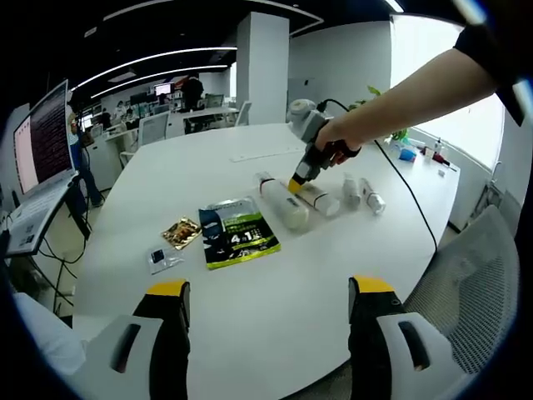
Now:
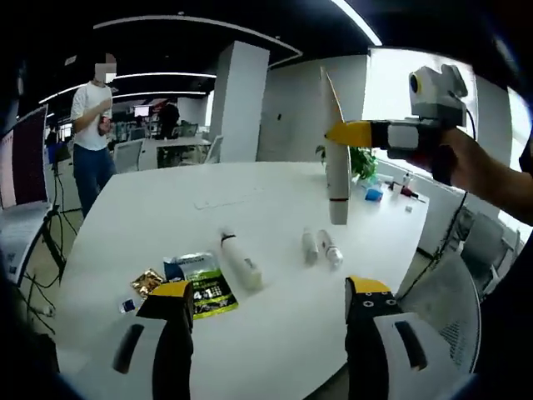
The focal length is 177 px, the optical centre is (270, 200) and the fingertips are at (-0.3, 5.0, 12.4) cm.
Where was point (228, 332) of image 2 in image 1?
[269, 276]
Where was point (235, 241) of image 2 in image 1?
[275, 183]
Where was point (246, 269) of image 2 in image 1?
[288, 210]
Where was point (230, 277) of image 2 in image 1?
[271, 219]
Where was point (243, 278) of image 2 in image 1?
[285, 219]
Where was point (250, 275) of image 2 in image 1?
[292, 216]
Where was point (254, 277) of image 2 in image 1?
[297, 217]
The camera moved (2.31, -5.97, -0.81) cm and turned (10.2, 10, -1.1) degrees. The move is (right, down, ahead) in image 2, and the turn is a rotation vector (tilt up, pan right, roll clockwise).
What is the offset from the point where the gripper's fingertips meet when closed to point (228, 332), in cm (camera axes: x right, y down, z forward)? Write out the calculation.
Same point in image 1: (269, 276)
Lens distortion: too large to triangulate
Depth ≈ 21.2 cm
Right of the camera ≈ -6.5 cm
Down from the camera ≈ 20.5 cm
Offset = (right, down, depth) − fingertips = (-6.5, 20.5, 21.2) − (-0.3, 5.0, 12.4) = (-6.2, 15.5, 8.8) cm
Would the fingertips close on that exact spot? no
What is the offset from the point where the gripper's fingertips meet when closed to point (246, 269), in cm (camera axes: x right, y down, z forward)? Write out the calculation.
Same point in image 1: (288, 210)
Lens distortion: too large to triangulate
Depth ≈ 30.3 cm
Right of the camera ≈ -4.4 cm
Down from the camera ≈ 12.7 cm
Offset = (right, down, depth) − fingertips = (-4.4, 12.7, 30.3) − (-0.3, 5.0, 12.4) = (-4.1, 7.7, 17.9) cm
Would the fingertips close on that exact spot? no
